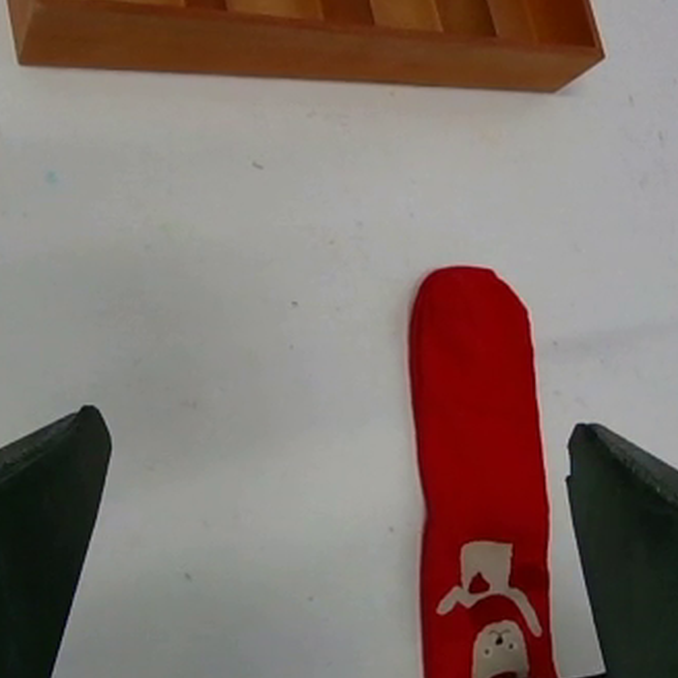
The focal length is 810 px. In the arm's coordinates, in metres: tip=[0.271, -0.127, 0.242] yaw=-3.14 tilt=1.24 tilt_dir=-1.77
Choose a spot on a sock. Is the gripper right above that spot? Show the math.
Sock: pixel (474, 356)
Going straight down, the gripper lands at: (77, 522)
Offset right in the image ≈ 0.201 m
Offset up in the image ≈ 0.103 m
Image right, in the arm's axes = (cos(yaw), sin(yaw)) = (cos(-3.14), sin(-3.14)) = (-1.000, -0.002)
Image up, in the arm's axes = (-sin(yaw), cos(yaw)) = (0.002, -1.000)
Move = offset right × image right + offset up × image up = 0.201 × (-1.000, -0.002) + 0.103 × (0.002, -1.000) = (-0.201, -0.103) m
Goal = tip + move = (0.271, -0.127) + (-0.201, -0.103) = (0.070, -0.230) m
Distance to move = √((-0.201)² + (-0.103)²) = 0.226 m
Lined up (within 0.02 m)? 0.226 ≥ 0.02, so no
